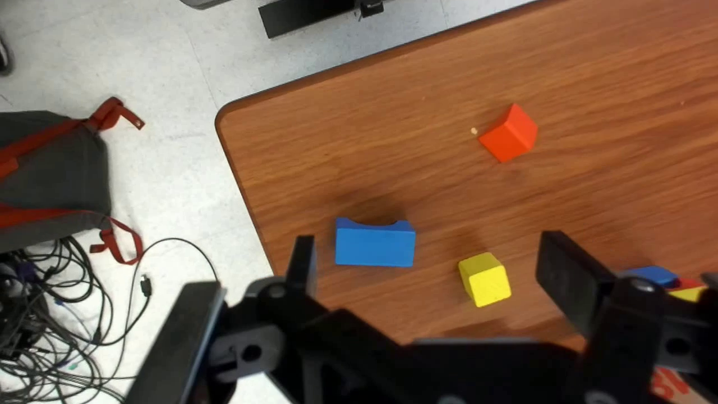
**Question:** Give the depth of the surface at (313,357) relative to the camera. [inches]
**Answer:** 3.6 inches.

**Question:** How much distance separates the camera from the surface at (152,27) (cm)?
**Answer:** 97.7 centimeters.

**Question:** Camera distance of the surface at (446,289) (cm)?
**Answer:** 36.7 centimeters.

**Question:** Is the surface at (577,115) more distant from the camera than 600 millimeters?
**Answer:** No.

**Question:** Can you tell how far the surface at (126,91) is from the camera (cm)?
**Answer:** 102.0 centimeters.

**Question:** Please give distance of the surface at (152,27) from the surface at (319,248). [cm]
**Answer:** 89.8 centimeters.

